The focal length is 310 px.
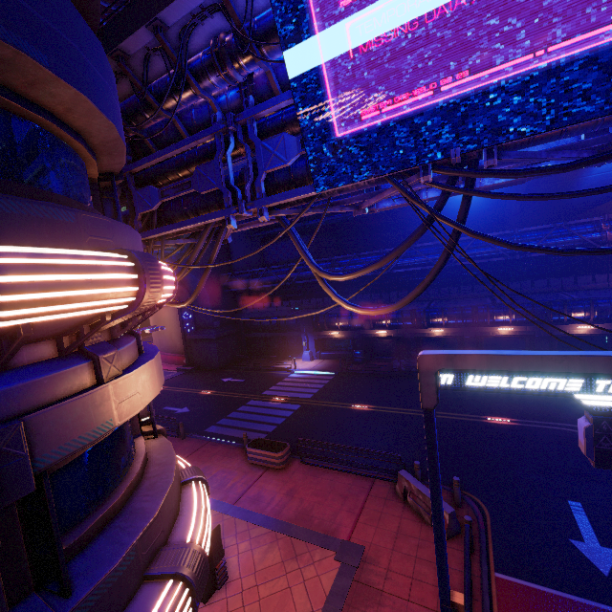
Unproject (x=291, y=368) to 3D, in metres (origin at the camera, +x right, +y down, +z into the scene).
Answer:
(-1.51, 6.37, 31.11)

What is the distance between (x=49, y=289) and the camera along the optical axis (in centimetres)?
294

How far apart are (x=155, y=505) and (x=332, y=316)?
91.4 feet

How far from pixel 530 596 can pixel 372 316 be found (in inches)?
911

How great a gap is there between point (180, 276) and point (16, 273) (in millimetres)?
8064

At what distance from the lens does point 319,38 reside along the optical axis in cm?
567

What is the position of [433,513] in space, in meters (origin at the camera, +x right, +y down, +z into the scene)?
(2.38, 3.87, 5.70)

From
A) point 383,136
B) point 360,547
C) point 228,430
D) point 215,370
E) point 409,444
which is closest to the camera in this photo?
point 383,136

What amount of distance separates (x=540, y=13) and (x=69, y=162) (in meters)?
7.55

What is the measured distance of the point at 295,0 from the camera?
5.57 m

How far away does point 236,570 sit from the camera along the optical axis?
9617 millimetres

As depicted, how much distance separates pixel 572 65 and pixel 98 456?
9347 millimetres

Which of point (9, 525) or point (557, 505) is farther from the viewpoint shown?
point (557, 505)

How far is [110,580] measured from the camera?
3.95 metres

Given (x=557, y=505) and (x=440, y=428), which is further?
(x=440, y=428)

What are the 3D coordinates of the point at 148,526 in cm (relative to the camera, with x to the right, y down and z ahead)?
(-241, 338, 470)

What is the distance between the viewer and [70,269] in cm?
313

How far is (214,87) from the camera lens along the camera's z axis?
825cm

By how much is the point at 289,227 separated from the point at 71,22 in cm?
516

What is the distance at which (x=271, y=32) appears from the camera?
6910 millimetres

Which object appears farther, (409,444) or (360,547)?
(409,444)

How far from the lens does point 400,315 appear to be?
29000 mm

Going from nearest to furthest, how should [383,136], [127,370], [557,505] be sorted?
[127,370], [383,136], [557,505]
